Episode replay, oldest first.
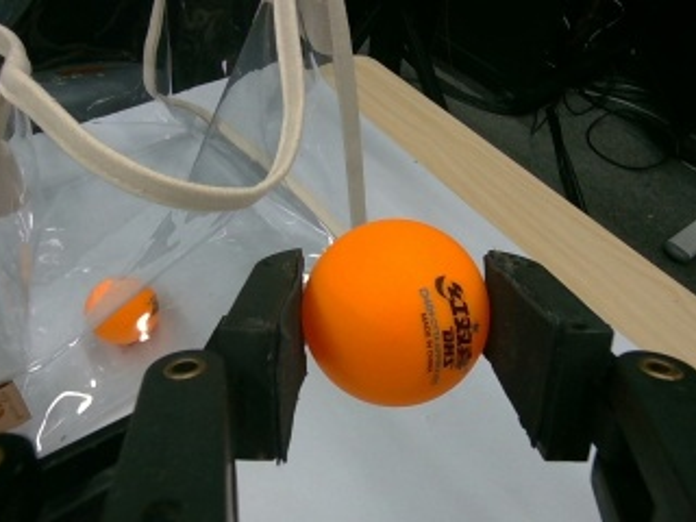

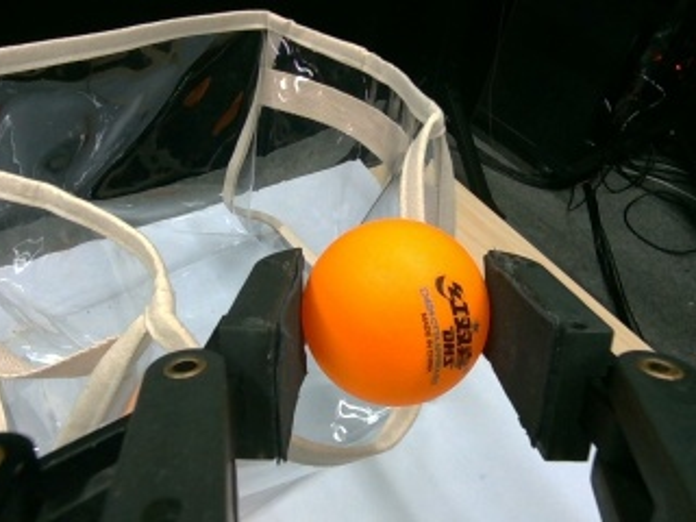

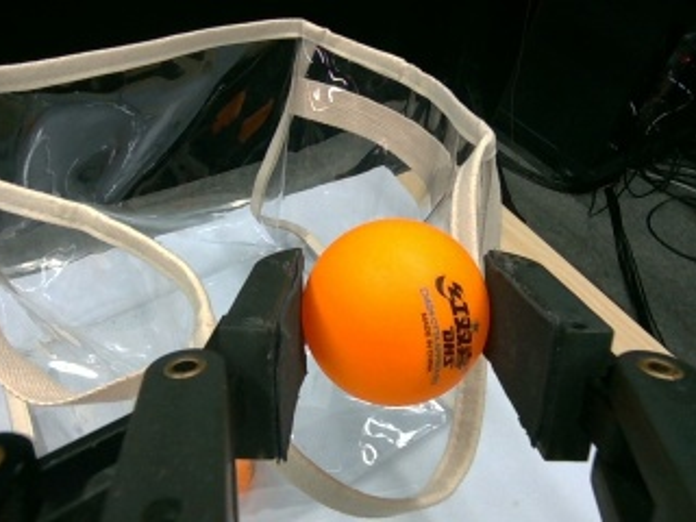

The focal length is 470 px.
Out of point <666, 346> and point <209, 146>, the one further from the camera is point <666, 346>.
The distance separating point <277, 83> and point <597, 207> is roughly 1464 mm.
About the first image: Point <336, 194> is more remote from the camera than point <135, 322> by 103 mm.
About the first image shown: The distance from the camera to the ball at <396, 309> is 78 mm.
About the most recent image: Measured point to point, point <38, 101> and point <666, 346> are 1357 mm apart.
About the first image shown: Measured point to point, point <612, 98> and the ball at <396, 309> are 1894 mm apart.
